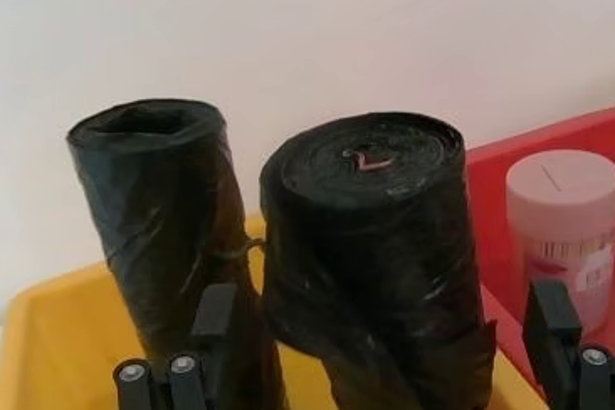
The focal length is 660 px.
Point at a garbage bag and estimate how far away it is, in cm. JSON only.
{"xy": [152, 157], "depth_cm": 18.8}
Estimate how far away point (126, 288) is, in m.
0.211
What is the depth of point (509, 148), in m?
0.359
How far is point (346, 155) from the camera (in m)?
0.157
